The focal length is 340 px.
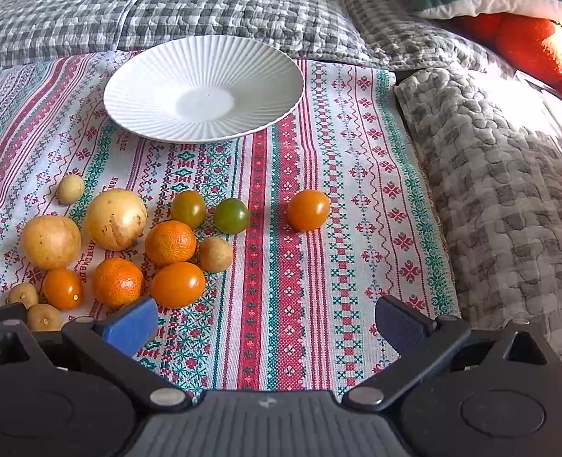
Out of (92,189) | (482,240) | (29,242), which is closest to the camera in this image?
(29,242)

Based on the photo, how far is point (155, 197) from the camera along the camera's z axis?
0.280m

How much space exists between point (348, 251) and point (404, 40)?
340 millimetres

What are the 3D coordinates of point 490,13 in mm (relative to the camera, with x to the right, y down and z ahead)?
(357, -355, 394)

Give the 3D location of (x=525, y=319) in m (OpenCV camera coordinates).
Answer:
(0.184, 0.069, 0.196)

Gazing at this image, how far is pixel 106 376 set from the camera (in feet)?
0.203

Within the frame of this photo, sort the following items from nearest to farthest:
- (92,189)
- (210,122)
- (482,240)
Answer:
1. (482,240)
2. (92,189)
3. (210,122)

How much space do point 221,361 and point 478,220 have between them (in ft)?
0.789

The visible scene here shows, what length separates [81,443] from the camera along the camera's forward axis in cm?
3.8

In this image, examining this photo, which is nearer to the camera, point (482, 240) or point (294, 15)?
point (482, 240)

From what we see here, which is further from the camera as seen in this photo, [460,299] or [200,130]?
[200,130]

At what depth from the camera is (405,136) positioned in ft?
1.164

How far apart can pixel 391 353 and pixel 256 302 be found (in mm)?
104

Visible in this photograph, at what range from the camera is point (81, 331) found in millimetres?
75

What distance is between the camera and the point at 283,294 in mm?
240

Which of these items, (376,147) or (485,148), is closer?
(485,148)

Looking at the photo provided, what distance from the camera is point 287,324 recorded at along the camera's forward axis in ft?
0.747

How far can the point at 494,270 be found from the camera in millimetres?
234

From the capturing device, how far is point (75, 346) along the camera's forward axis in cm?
7.0

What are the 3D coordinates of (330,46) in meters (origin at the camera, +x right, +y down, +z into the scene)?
(0.067, -0.238, 0.394)

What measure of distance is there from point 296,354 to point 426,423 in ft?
0.581

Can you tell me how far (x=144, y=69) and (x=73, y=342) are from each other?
14.27 inches

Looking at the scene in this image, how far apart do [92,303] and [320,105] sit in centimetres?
30.8
